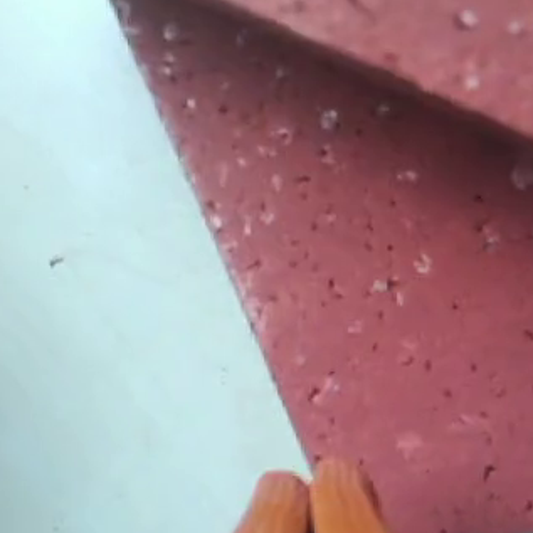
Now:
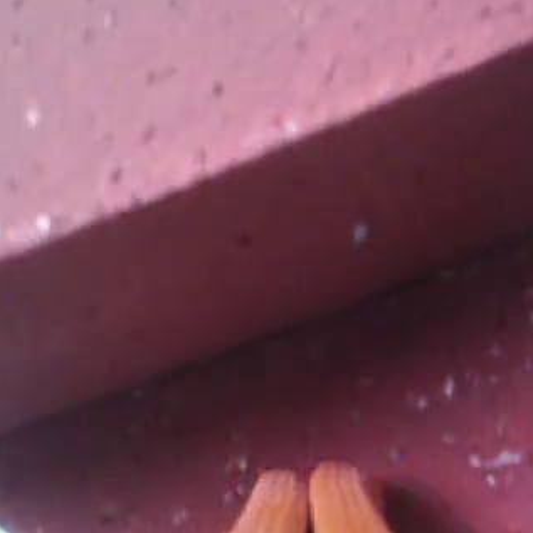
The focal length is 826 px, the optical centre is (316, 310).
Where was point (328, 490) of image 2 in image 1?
moved
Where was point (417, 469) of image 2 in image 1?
out of view
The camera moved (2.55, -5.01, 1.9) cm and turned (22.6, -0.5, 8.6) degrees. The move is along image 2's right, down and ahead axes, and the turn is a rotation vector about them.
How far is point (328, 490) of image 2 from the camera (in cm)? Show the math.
Match in image 1: it moved, so can't triangulate
Depth by eye ≈ 10.7 cm
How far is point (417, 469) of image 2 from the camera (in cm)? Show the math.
Match in image 1: out of view, so can't triangulate
Depth by eye ≈ 12.6 cm
